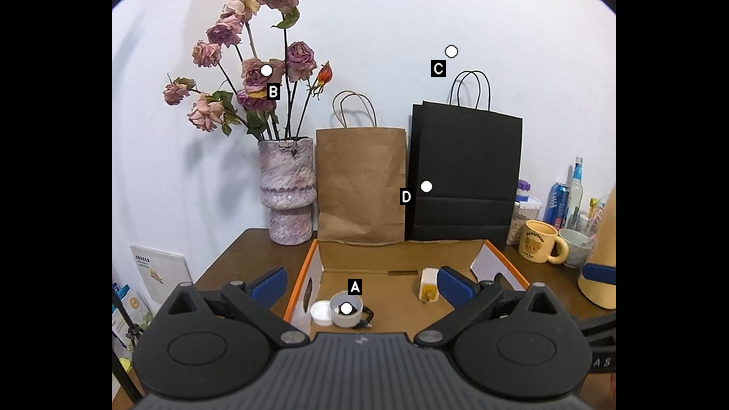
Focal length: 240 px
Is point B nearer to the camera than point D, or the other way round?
Point B is nearer the lens.
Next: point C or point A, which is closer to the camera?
It's point A.
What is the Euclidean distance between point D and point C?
It comes to 14.5 inches.
